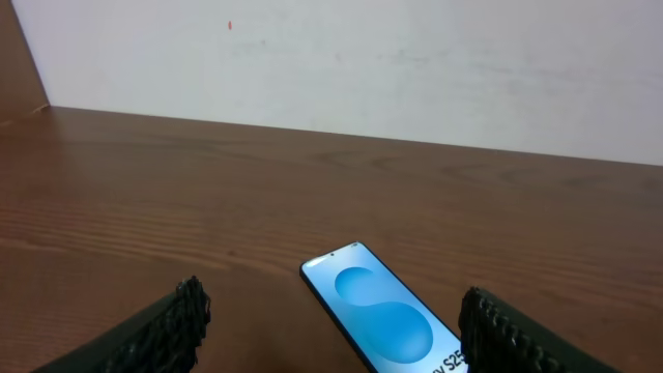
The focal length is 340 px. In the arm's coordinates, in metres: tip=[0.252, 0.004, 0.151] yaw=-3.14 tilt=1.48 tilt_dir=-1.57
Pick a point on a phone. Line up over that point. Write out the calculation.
Phone: pixel (401, 340)
Where the gripper would land: below the picture
Gap right in the picture ≈ 0.066 m
Gap up in the picture ≈ 0.097 m
Picture right, in the arm's axes = (cos(yaw), sin(yaw)) = (cos(-3.14), sin(-3.14)) = (-1.000, -0.002)
Picture up, in the arm's axes = (-sin(yaw), cos(yaw)) = (0.002, -1.000)
Move = gap right × picture right + gap up × picture up = 0.066 × (-1.000, -0.002) + 0.097 × (0.002, -1.000) = (-0.066, -0.097) m
New position = tip + move = (0.252, 0.004) + (-0.066, -0.097) = (0.186, -0.093) m
Distance to move = √((-0.066)² + (-0.097)²) = 0.117 m
Lined up to begin with (within 0.02 m)? 0.117 ≥ 0.02, so no
